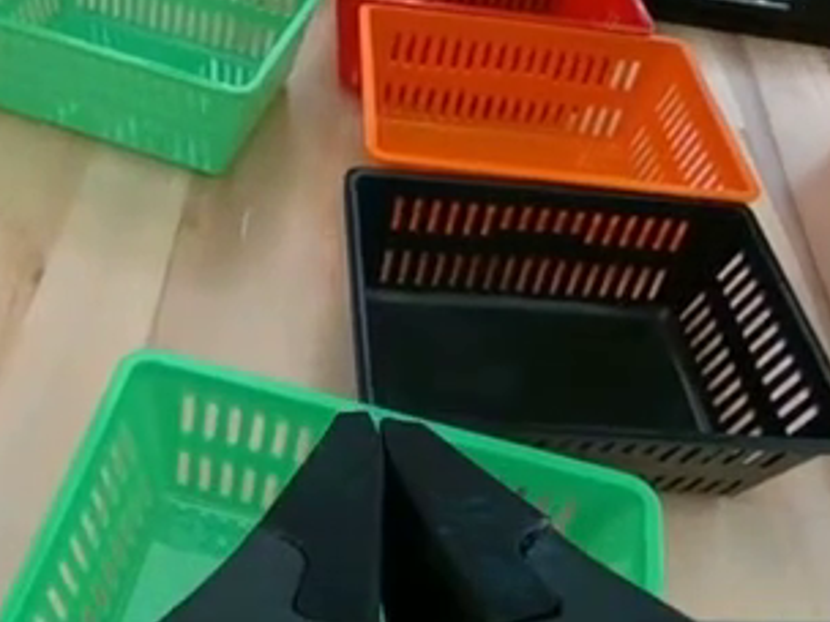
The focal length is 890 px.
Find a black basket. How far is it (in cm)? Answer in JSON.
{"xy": [585, 328], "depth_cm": 35.2}
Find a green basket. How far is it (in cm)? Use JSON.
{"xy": [124, 20], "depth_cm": 45.0}
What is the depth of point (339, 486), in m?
0.083
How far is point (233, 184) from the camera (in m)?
0.388
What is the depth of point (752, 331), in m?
0.318
